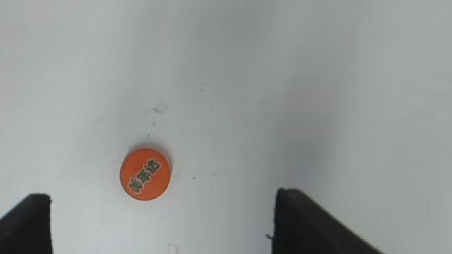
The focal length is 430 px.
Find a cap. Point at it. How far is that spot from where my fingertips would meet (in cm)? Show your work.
Where the fingertips would meet: at (165, 226), depth: about 12.1 cm
Cap: at (146, 170), depth: about 23.9 cm
Ahead = object depth - fingertip depth = 23.9 - 12.1 = 11.8 cm
Right of the fingertips: about -1.2 cm
Down from the fingertips: about -0.6 cm
Straight-line distance = sqrt(ahead^2 + right^2 + down^2) = sqrt(11.8^2 + (-1.2)^2 + (-0.6)^2) = 11.9 cm
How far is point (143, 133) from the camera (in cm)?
25.0
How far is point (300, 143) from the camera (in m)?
0.250
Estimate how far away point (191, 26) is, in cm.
24.6
